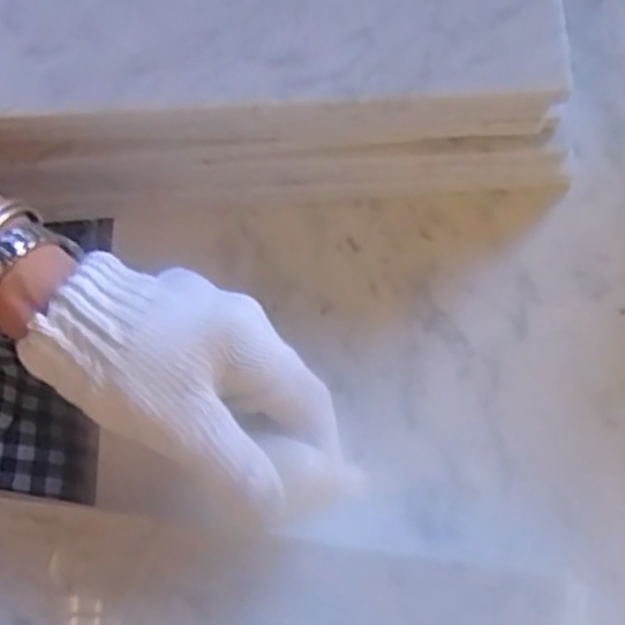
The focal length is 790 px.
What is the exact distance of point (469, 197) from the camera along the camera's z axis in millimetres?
445

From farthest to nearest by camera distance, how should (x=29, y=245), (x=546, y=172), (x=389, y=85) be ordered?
1. (x=546, y=172)
2. (x=389, y=85)
3. (x=29, y=245)

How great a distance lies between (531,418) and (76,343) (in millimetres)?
232

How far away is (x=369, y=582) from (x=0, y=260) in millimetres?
211

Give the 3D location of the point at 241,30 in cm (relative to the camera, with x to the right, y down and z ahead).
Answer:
(-3.2, -12.7, 37.6)

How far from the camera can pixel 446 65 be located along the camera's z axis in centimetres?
36.7

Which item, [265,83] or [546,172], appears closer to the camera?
[265,83]

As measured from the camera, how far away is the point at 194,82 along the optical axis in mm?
369

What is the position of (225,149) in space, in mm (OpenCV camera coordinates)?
(-43, -79, 403)

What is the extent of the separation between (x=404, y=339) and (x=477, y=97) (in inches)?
4.97

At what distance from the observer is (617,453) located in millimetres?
398

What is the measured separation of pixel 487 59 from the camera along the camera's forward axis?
1.201 feet

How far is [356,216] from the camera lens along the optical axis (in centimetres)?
44.5

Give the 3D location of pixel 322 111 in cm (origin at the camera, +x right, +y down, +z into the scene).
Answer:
(0.5, -9.0, 37.2)

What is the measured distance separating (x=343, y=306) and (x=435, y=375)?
62mm

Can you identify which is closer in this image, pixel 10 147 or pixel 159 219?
pixel 10 147

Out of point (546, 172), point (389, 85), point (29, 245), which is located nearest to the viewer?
point (29, 245)

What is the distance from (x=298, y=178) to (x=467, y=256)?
0.10 m

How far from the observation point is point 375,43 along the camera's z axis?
1.227ft

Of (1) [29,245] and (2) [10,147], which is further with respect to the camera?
(2) [10,147]

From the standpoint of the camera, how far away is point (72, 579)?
359 millimetres

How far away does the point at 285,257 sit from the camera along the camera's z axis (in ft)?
1.45
